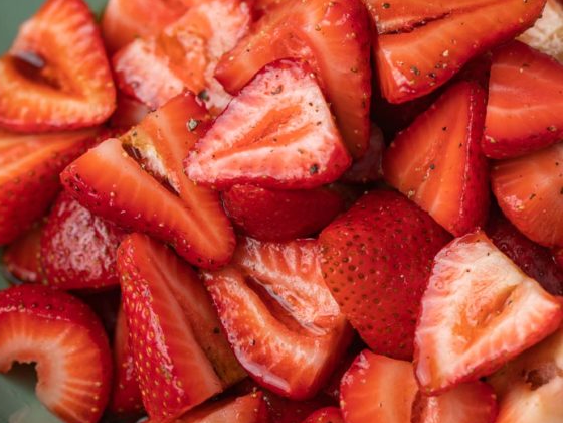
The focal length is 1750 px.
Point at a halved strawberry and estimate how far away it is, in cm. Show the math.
Location: (171, 329)
Endpoints: (140, 233), (195, 405)
Span in pixels = sqrt((195 - 140)^2 + (405 - 233)^2) = 181 px
Physical span: about 3.5 cm
Distance = focal length * physical span / span in pixels = 1750 * 3.5 / 181 = 33.8 cm
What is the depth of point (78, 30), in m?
0.386
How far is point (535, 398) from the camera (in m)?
0.323
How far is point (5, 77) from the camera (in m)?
0.390
